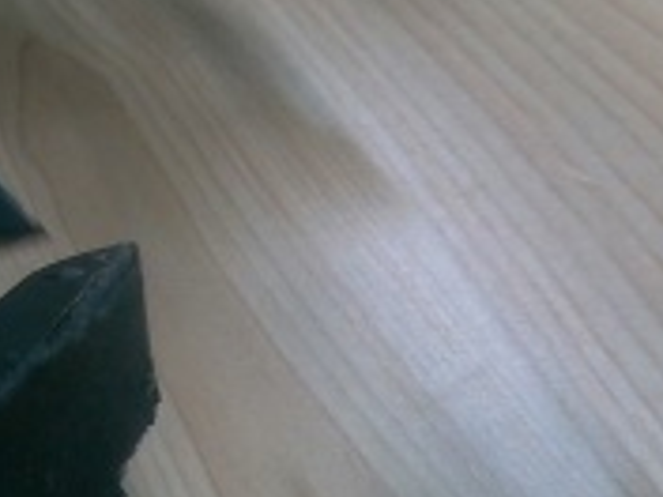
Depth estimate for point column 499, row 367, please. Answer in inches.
5.8
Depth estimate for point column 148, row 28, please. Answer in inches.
7.8
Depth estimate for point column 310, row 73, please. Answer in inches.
7.3
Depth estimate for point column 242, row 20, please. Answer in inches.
7.7
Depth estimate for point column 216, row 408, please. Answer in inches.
5.8
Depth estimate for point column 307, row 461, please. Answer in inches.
5.6
